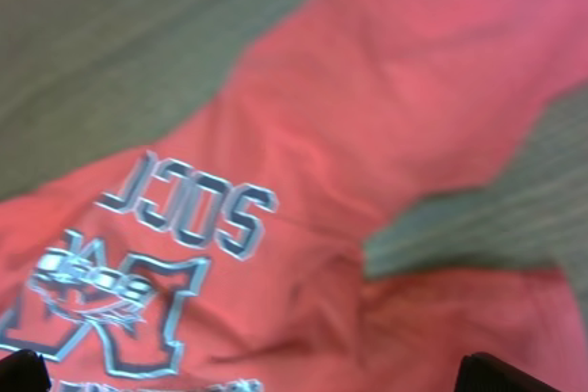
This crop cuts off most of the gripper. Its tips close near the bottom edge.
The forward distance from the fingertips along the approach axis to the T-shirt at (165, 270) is 199 mm.
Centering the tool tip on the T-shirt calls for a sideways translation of 62 mm left.
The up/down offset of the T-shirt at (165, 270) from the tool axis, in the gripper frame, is 98 mm down.
